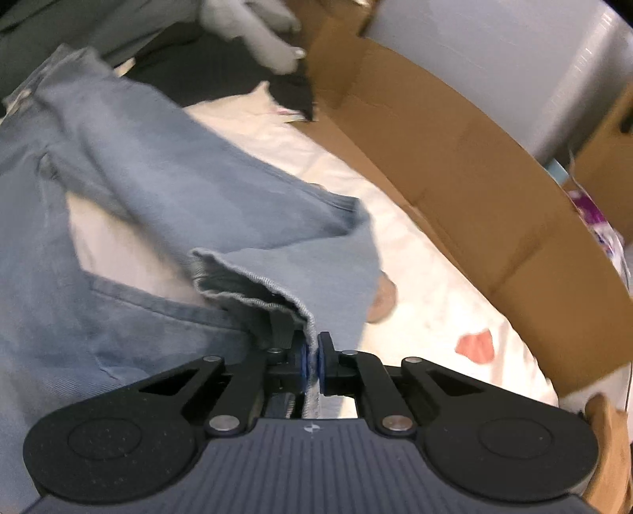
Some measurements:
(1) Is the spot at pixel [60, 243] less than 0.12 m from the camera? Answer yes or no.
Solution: No.
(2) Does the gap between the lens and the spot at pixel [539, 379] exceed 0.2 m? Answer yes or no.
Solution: Yes.
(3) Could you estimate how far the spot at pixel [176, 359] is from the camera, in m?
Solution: 0.207 m.
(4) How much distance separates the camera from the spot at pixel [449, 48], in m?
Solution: 0.395 m.
